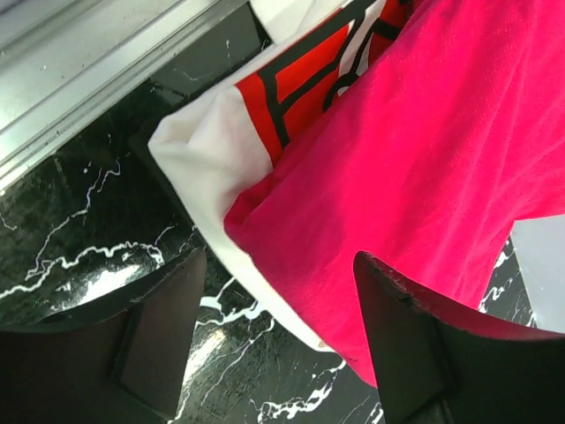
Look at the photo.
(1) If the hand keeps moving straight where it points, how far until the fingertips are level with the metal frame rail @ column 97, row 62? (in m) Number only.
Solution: 0.064
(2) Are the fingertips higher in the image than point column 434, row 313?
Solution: yes
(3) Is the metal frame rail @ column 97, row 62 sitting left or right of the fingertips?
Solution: left
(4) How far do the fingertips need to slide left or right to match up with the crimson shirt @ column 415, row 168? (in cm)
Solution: 6.5 to the right
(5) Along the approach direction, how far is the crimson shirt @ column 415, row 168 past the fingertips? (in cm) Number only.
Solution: 4.3
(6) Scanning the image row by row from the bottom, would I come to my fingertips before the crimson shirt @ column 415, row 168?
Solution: yes
